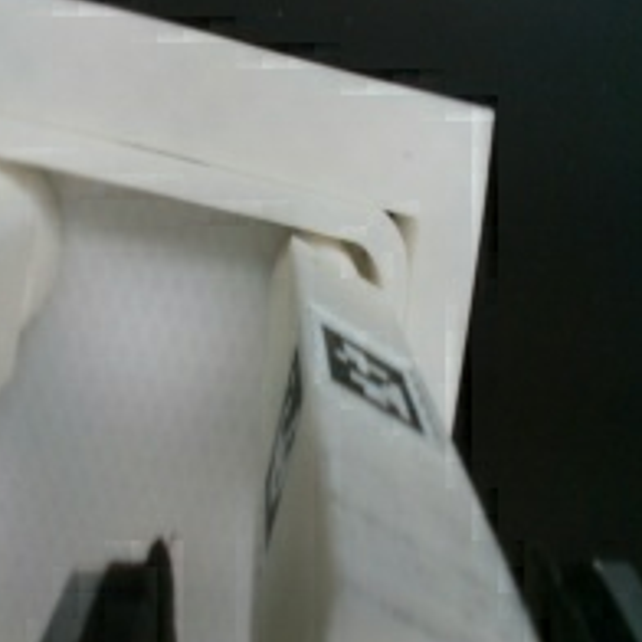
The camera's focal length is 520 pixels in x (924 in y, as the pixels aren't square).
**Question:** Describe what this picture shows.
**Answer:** A blurry close-up shows a long white block with black-and-white markers near the corner of a white raised-edge piece, against a dark background.

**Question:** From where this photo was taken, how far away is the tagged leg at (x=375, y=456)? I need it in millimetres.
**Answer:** 83 millimeters

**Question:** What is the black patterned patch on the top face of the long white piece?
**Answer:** It is a square black-and-white marker tag.

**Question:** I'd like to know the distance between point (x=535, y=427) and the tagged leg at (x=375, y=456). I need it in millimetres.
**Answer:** 150 millimeters

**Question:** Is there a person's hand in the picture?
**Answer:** No, no hand is visible.

